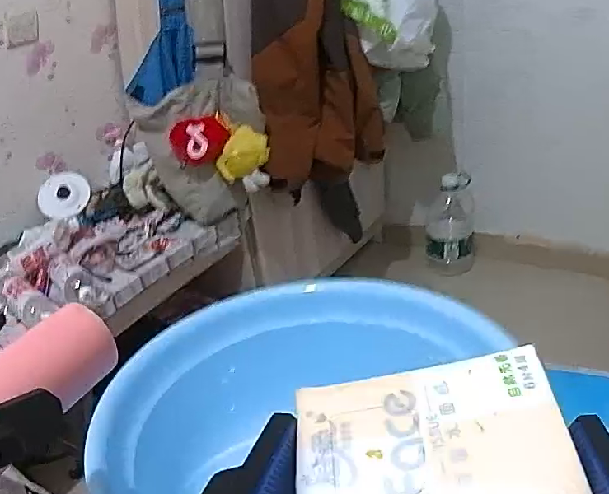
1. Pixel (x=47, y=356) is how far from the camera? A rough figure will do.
Around 7 inches.
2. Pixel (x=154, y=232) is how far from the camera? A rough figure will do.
Around 45 inches.
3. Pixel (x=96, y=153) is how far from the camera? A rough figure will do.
Around 52 inches.
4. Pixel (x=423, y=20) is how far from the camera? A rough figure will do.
Around 44 inches.
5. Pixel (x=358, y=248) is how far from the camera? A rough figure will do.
Around 72 inches.
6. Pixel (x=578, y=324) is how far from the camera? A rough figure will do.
Around 51 inches.
